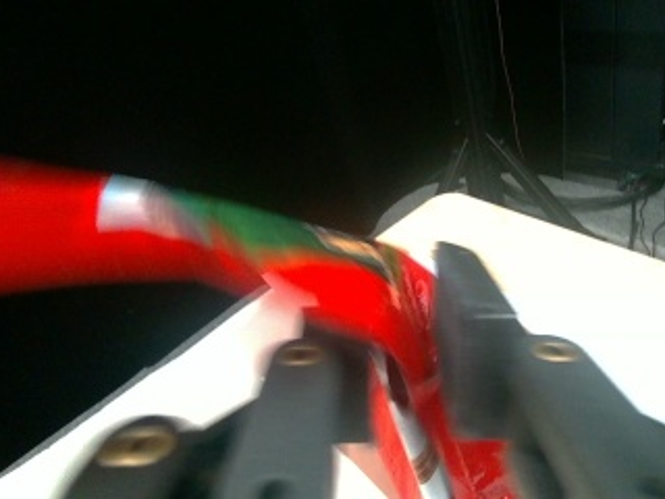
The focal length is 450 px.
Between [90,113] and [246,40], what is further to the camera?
[246,40]

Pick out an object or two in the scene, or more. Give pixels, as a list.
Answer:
- blurred red packet (185,235)

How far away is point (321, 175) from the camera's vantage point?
96.1cm

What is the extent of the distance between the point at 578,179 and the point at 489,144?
0.369 meters

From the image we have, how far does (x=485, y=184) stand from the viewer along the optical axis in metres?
1.259

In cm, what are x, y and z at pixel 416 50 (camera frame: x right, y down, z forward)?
(20.0, -46.8, 105.1)

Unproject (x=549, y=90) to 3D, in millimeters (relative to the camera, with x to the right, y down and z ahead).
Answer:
(574, -420, 1147)

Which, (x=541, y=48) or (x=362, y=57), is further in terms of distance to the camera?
(x=541, y=48)

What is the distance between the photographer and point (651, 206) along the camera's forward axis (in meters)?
1.197

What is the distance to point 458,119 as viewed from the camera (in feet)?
3.832

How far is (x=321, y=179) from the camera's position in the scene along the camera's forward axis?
96.4 centimetres

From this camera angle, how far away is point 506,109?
1182 millimetres

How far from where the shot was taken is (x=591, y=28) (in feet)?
3.438

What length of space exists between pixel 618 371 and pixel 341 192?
0.819 m

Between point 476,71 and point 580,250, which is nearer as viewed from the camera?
point 580,250

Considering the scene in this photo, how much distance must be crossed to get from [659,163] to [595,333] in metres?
1.223

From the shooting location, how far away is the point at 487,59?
1079mm

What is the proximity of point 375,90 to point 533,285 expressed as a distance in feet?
2.608
